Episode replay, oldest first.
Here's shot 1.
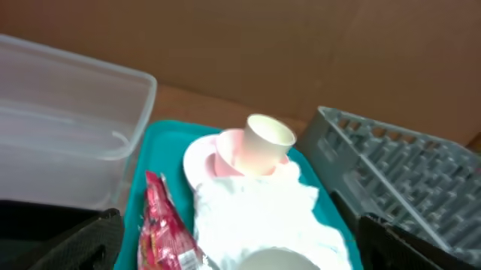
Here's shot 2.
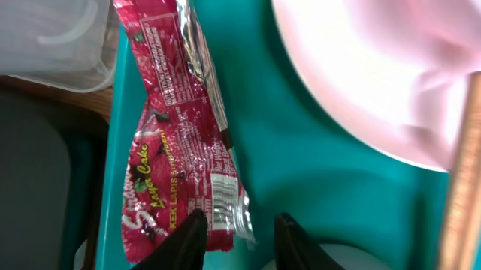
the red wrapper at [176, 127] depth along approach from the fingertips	4 centimetres
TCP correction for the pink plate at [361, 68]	Right: 6 centimetres, then up: 5 centimetres
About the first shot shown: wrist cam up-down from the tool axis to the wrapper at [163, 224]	Down: 12 centimetres
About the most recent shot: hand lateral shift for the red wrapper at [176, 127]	Left: 3 centimetres
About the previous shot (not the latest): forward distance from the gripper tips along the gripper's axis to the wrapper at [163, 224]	12 centimetres
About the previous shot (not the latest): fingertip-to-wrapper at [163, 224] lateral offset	Left: 8 centimetres
